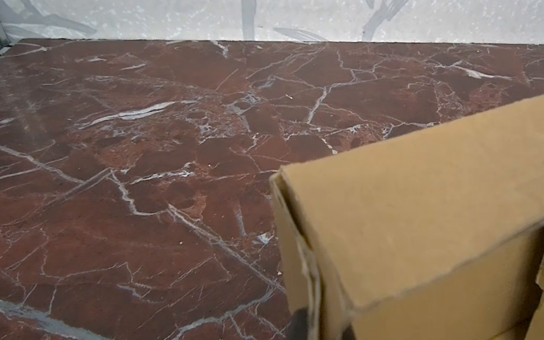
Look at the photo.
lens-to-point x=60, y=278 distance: 29 centimeters
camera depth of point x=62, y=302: 28 centimeters
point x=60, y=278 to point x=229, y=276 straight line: 12 centimeters
